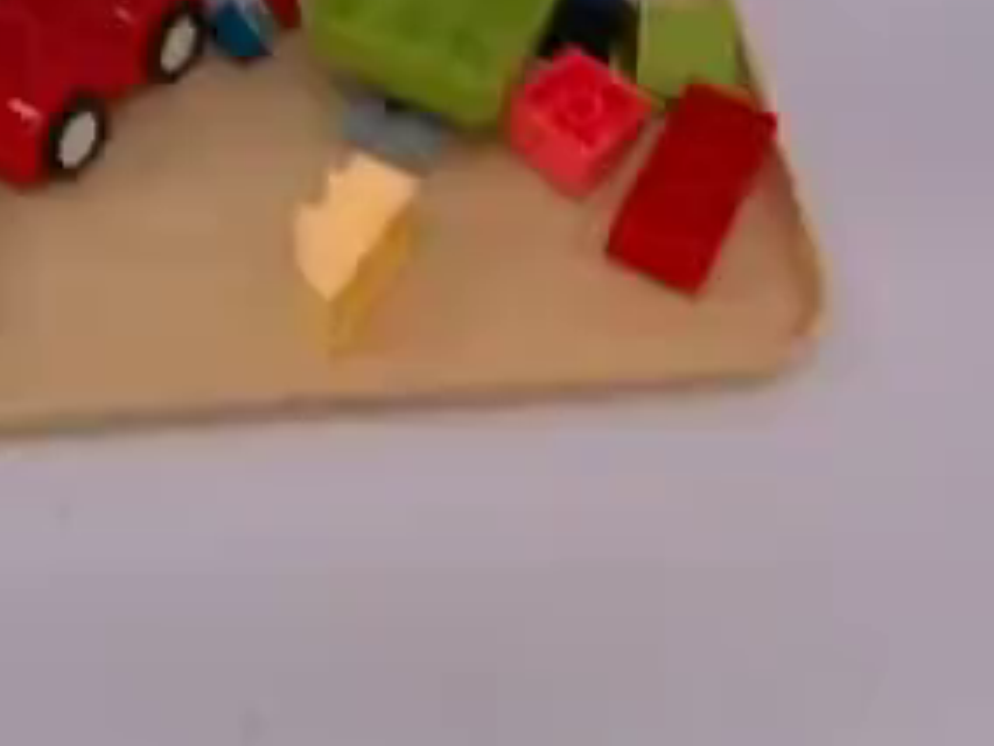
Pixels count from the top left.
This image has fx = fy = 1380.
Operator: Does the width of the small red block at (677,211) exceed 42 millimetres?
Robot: Nope.
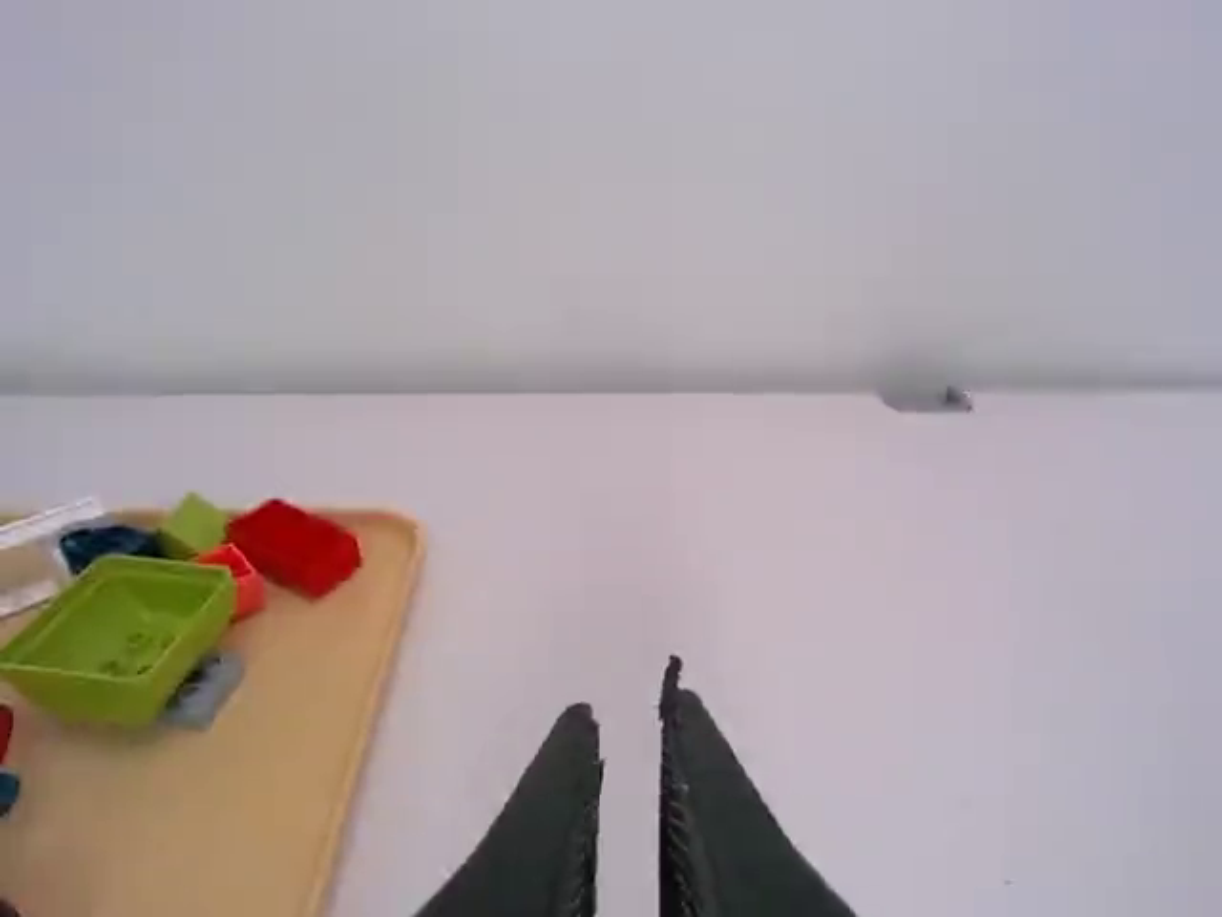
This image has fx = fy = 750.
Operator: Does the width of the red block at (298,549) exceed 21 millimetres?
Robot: Yep.
